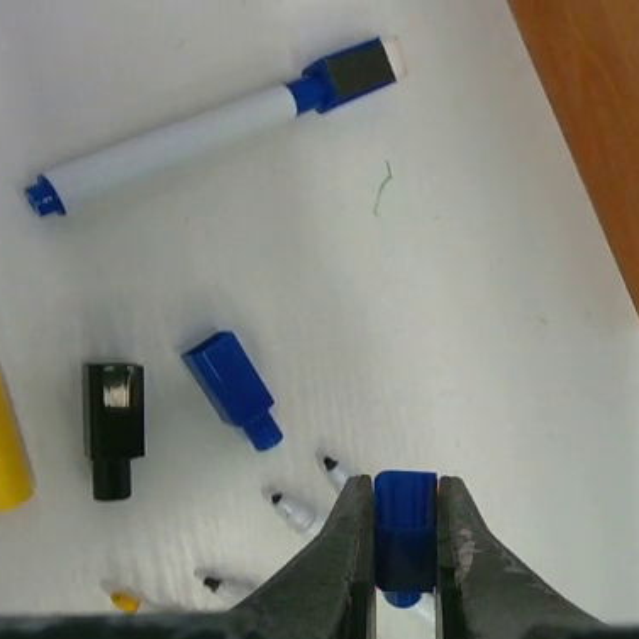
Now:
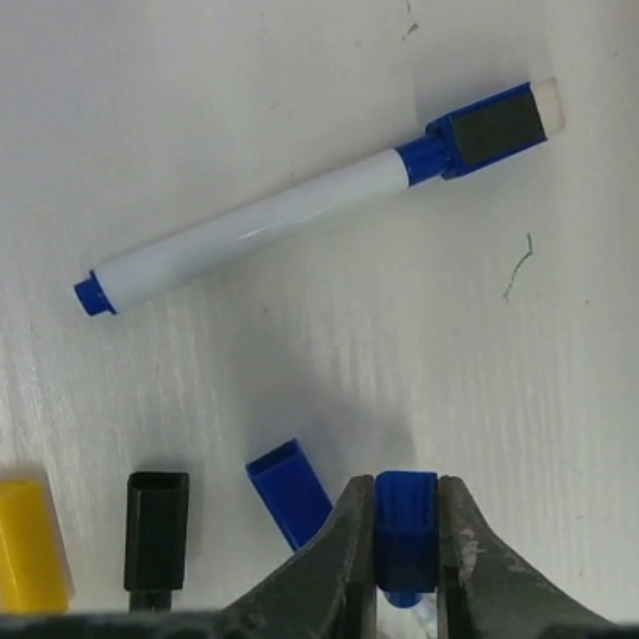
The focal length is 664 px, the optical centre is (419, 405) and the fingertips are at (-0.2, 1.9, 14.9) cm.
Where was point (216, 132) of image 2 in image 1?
[136, 64]
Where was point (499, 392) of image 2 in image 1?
[375, 293]
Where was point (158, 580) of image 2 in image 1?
[122, 447]
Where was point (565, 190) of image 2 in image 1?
[411, 127]
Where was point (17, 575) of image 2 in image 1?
out of view
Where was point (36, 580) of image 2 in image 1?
[10, 461]
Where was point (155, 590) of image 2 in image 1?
[116, 459]
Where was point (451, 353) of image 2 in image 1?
[336, 260]
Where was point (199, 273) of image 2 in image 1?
[134, 182]
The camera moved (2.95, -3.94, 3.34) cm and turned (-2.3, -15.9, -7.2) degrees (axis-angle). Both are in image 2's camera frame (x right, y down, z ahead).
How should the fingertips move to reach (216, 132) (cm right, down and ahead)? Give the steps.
In image 1: (136, 64)
Lens distortion: small
Without the rotation = (136, 64) rotated by (2.3, 15.9, 7.2) degrees = (374, 33)
Shift in x = 374 - 216 = 158 px
Pixels from centre = 374 - 419 = -45 px
Depth = (focal length * move right - pixels from centre * move ahead) / shift = (664 * 2.95 - (-45) * 3.34) / 158 = (1958.8 - (-150.3)) / 158 = 2109.1 / 158 = 13.3 cm
Right of the camera = (x - centre x) * depth / focal length = (216 - 419) * 13.3 / 664 = -4.1 cm
Down from the camera = (y - centre y) * depth / focal length = (132 - 405) * 13.3 / 664 = -5.5 cm
Offset = (right, down, depth) - fingertips = (-4.1, -5.5, 13.3) - (-0.2, 1.9, 14.9) = (-3.9, -7.4, -1.6) cm
Between the fingers? no
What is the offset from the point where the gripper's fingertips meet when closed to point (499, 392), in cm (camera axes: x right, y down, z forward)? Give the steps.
In image 1: (375, 293)
Lens distortion: small
Without the rotation = (375, 293) rotated by (2.3, 15.9, 7.2) degrees = (578, 269)
Shift in y = 269 - 392 = -123 px
Pixels from centre = 269 - 405 = -136 px
Depth = (focal length * move down - pixels from centre * move ahead) / shift = (664 * (-3.94) - (-136) * 3.34) / (-123) = (-2616.16 - (-454.24)) / (-123) = -2161.92 / (-123) = 17.6 cm
Right of the camera = (x - centre x) * depth / focal length = (499 - 419) * 17.6 / 664 = 2.1 cm
Down from the camera = (y - centre y) * depth / focal length = (392 - 405) * 17.6 / 664 = -0.3 cm
Offset = (right, down, depth) - fingertips = (2.1, -0.3, 17.6) - (-0.2, 1.9, 14.9) = (2.3, -2.2, 2.7) cm
Between the fingers? no
